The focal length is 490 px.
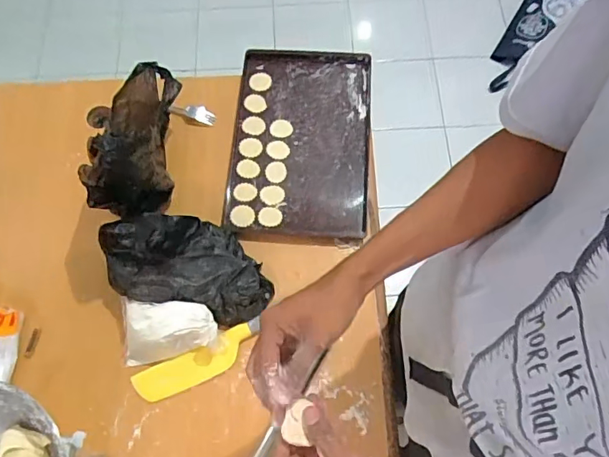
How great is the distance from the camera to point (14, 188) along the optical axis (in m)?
0.83

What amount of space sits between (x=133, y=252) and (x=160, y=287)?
68 mm

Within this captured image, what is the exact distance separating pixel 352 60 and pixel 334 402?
61.8 cm

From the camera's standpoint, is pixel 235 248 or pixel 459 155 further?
pixel 459 155

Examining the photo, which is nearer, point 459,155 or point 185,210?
point 185,210

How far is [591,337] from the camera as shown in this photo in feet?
1.06

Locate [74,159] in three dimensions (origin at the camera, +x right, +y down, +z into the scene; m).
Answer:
(-0.403, -0.122, 0.856)

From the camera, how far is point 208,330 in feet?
2.41

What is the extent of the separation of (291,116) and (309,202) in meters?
0.18

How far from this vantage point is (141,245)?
0.69 metres

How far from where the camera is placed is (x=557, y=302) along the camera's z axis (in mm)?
359

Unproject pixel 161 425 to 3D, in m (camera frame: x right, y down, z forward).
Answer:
(-0.209, 0.288, 0.715)

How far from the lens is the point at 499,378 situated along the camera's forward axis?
0.41 meters

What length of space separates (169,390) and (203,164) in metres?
0.39

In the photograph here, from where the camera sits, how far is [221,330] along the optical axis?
749 millimetres

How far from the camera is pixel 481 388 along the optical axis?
1.412 ft

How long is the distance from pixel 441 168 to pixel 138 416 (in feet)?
4.47

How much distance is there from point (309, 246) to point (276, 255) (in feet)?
0.18

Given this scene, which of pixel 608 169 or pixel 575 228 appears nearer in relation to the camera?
pixel 608 169

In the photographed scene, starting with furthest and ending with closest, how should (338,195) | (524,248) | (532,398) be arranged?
(338,195) → (524,248) → (532,398)

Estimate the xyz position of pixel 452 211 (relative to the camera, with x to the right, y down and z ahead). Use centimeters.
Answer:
(14.1, -1.6, 46.5)

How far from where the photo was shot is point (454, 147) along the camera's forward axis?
1.81 metres

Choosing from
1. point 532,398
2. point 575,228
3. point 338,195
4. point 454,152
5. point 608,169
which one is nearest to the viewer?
point 608,169
